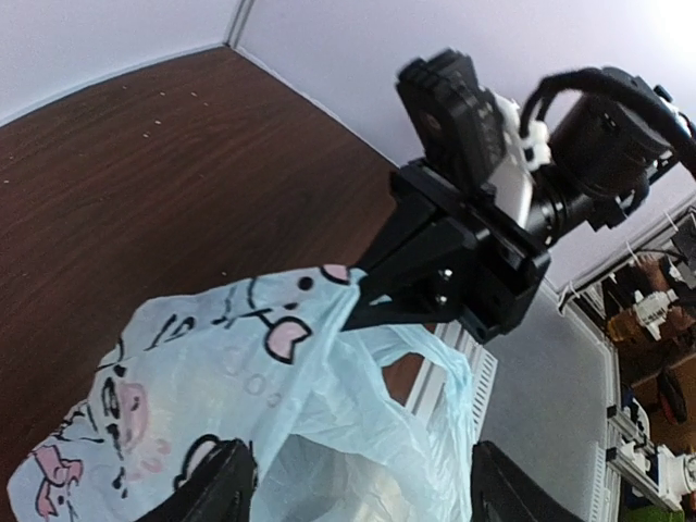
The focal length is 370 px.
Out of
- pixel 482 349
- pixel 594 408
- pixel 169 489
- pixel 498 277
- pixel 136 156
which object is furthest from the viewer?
pixel 594 408

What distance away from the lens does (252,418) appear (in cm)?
13.7

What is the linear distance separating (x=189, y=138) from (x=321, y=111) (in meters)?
0.315

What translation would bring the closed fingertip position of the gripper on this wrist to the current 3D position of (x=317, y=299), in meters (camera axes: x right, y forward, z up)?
(-0.018, 0.061, 0.041)

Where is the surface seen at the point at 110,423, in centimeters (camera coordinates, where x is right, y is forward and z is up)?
(-13.1, 15.2, -8.0)

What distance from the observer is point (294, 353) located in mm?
148

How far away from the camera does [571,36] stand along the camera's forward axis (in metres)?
0.483

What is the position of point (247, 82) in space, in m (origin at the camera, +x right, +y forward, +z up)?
(-0.224, 0.656, 0.387)

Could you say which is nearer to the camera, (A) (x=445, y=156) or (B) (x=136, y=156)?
(A) (x=445, y=156)

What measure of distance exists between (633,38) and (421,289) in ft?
2.181

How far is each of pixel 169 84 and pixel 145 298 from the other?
16.96 inches

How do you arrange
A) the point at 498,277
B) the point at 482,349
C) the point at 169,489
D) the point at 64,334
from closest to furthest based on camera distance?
the point at 169,489 < the point at 498,277 < the point at 64,334 < the point at 482,349

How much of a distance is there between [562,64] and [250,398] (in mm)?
712

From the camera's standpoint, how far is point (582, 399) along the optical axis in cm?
63.6

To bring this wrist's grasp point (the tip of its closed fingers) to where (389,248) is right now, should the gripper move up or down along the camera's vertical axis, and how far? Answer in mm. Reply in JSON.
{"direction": "up", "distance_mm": 64}

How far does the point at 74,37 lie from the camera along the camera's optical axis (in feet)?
1.234

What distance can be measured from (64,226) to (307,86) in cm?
60.1

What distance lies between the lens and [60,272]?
30.8 cm

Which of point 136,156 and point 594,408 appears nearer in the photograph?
point 136,156

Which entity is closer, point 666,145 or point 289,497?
point 666,145

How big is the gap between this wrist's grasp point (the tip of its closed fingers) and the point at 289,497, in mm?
284

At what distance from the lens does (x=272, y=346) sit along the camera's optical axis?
14.8 centimetres

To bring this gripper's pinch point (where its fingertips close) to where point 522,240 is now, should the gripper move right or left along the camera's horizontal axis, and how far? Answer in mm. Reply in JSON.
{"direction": "right", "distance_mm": 77}

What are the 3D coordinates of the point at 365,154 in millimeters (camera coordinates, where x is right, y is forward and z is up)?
(17, 702, 232)

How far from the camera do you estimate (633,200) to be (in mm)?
226

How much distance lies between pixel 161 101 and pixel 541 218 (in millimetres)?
600

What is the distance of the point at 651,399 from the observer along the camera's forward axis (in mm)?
1725
